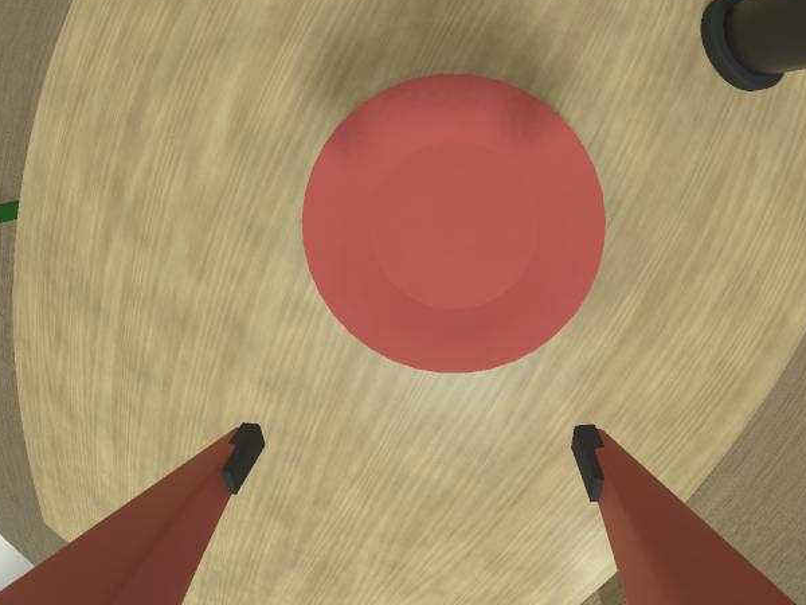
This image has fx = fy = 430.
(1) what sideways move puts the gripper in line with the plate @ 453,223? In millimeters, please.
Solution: Looks like 11 millimeters right.
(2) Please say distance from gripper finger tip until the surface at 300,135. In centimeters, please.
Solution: My estimate: 27.4 centimeters.
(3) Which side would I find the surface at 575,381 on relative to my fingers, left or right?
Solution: For the surface at 575,381, it's right.
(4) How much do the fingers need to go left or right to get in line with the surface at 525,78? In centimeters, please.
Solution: Roughly 6.6 centimeters right.
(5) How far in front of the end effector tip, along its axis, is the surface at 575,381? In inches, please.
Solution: The surface at 575,381 is 8.9 inches ahead.
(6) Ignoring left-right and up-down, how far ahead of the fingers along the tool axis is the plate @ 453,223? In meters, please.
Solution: That'd be 0.225 meters.
